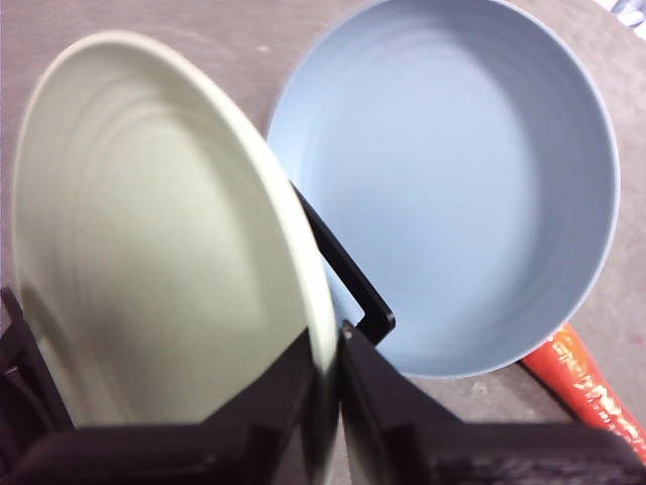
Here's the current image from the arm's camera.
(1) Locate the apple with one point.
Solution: apple not visible
